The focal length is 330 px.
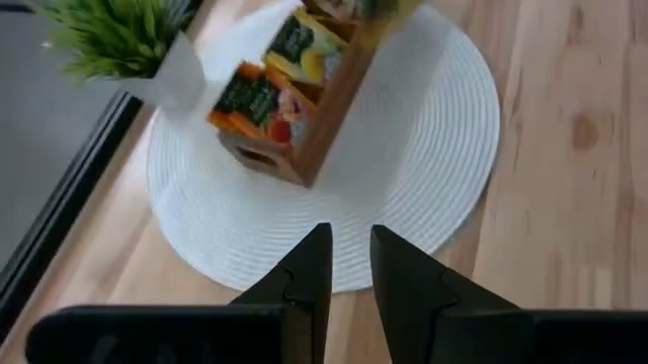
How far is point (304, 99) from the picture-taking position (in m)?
0.305

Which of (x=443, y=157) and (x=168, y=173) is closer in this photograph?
(x=443, y=157)

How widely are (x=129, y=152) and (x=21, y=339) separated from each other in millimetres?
213

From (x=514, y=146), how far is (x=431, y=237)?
4.31 inches

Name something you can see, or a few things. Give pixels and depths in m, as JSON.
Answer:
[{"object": "wooden tray", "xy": [315, 142], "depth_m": 0.296}]

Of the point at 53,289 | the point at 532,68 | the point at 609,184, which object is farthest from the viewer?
the point at 53,289

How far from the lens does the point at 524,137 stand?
0.927 ft

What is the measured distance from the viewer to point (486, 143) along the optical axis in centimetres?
28.7

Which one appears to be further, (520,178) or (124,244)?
(124,244)

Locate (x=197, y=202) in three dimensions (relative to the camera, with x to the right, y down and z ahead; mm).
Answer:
(-131, 18, 335)

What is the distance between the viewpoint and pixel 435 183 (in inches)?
11.16

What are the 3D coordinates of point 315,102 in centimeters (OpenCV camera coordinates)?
(-1.0, -7.8, 31.0)

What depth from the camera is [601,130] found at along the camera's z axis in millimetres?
269

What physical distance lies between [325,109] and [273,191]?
0.304 ft

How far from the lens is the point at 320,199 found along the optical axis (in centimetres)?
30.4

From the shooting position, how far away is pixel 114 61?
29.7 cm

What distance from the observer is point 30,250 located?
0.349 meters

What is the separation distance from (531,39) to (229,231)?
349 millimetres
